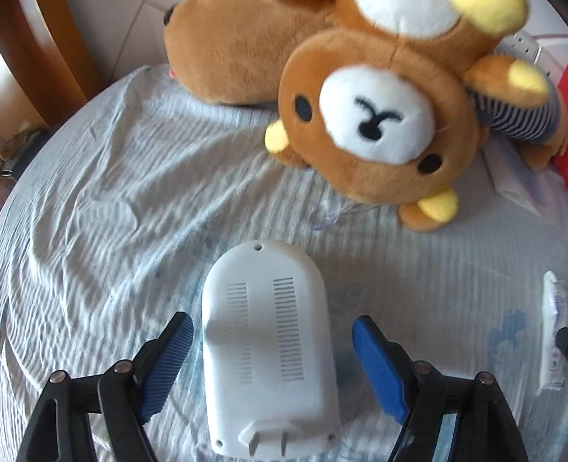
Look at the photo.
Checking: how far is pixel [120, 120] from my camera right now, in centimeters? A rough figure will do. 22 centimeters
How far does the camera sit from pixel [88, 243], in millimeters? 157 millimeters
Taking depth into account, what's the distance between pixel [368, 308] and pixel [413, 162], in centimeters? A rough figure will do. 9 centimeters
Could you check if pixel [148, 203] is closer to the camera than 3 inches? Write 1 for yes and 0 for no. 0
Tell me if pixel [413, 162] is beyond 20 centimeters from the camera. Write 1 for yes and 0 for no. 0
